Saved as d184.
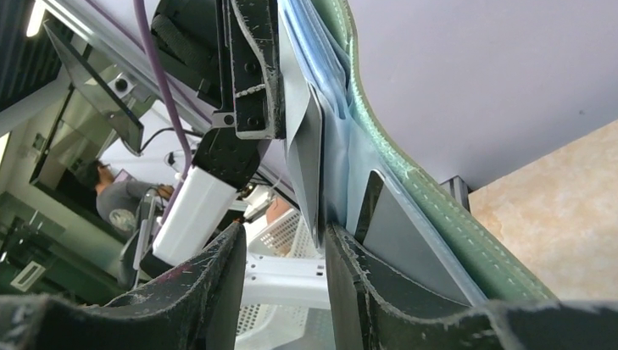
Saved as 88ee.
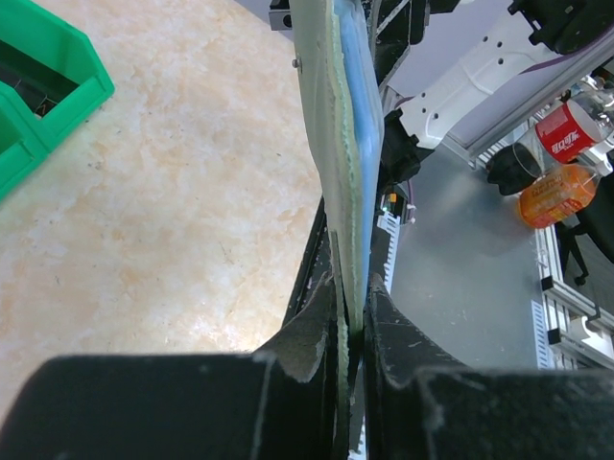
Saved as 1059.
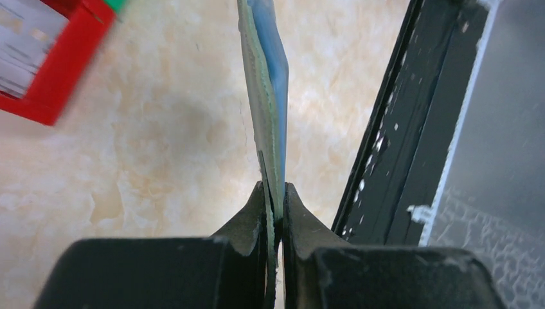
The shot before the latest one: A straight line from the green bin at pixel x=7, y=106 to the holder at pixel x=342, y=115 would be 41.9 cm long.
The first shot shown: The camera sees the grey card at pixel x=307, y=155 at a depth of 12.6 cm.
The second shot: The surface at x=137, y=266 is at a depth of 46.0 cm.
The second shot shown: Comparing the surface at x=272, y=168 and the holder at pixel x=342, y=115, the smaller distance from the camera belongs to the holder at pixel x=342, y=115.
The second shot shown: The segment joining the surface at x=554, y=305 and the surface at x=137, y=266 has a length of 79.8 cm.
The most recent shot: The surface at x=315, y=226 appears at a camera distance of 8.9 cm.
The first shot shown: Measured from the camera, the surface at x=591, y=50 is 52.4 cm away.
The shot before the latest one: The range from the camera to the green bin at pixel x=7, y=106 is 39.6 cm.
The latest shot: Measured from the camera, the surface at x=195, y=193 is 29.8 cm away.
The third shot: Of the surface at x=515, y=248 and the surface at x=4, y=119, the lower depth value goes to the surface at x=4, y=119.
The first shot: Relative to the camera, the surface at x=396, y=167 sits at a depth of 9.2 cm.
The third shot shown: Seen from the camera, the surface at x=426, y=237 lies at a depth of 37.6 cm.
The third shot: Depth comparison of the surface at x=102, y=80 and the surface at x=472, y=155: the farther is the surface at x=472, y=155.
